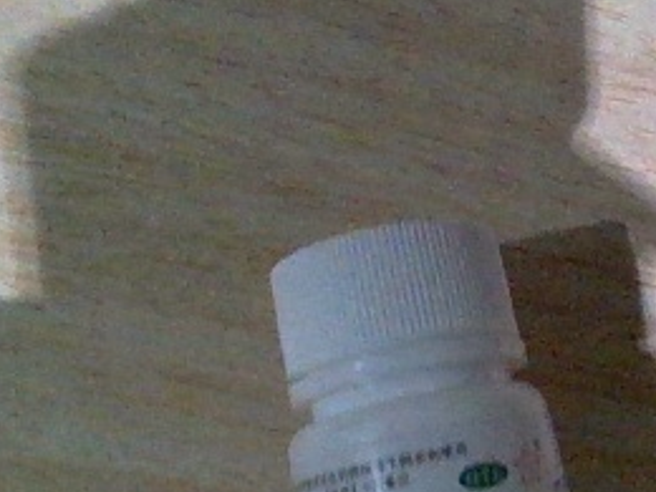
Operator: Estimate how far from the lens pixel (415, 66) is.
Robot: 5.4 inches
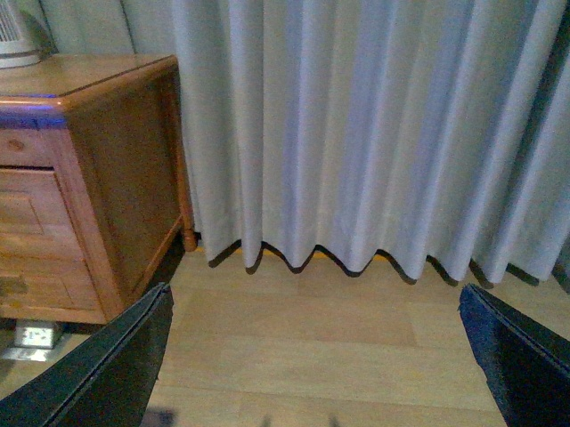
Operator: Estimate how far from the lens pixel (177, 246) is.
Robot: 40.0 inches
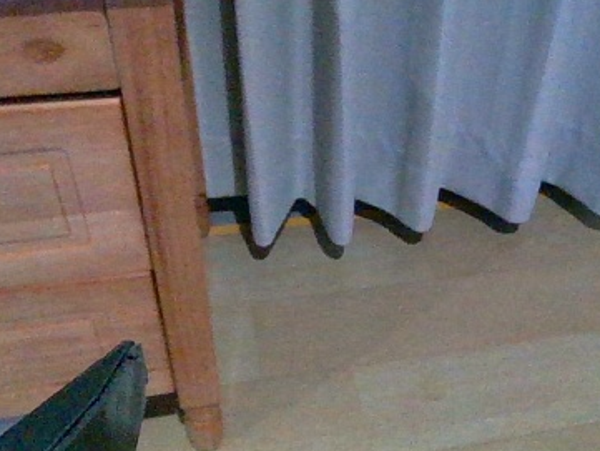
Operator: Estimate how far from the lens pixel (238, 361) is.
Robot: 31.1 inches
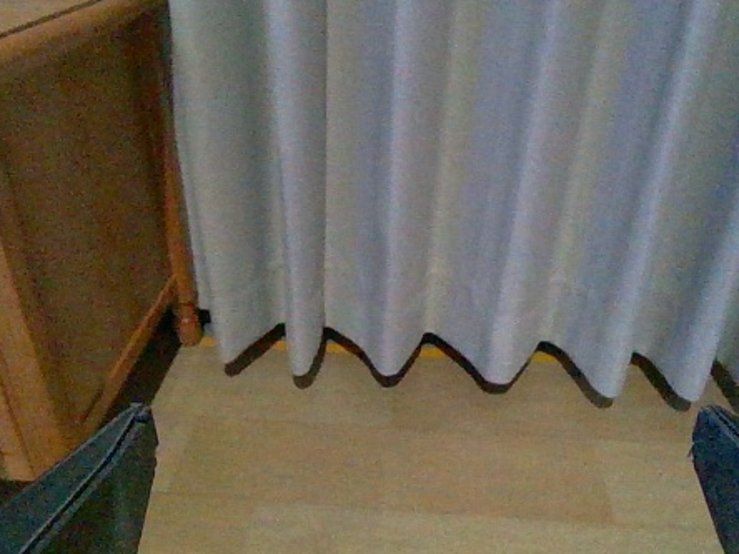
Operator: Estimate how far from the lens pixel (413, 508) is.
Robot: 29.4 inches
